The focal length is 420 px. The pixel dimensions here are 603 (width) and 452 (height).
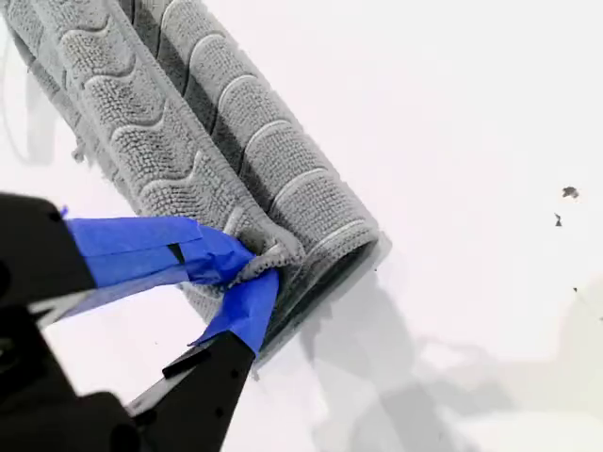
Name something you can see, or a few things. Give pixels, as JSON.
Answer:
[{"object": "towel", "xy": [189, 123]}]

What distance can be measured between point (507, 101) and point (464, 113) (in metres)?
0.013

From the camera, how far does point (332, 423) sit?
0.188 m

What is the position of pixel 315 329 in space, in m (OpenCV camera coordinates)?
(0.004, 0.045, 0.185)

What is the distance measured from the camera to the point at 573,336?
0.448 feet

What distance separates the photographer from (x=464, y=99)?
14.1cm

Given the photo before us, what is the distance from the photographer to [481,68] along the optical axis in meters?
0.136

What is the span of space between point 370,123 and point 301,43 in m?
0.043

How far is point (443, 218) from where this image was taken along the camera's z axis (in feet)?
0.499

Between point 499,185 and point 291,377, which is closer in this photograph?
point 499,185

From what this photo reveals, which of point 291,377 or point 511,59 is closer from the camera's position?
point 511,59

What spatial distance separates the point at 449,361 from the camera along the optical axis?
0.522 feet

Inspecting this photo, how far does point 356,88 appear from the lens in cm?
16.0

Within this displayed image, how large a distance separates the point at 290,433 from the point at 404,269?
0.323ft

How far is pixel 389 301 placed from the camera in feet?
0.546

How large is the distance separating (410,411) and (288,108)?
13.1 cm

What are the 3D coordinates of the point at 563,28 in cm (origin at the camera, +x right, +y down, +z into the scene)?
(7.5, -5.7, 12.3)
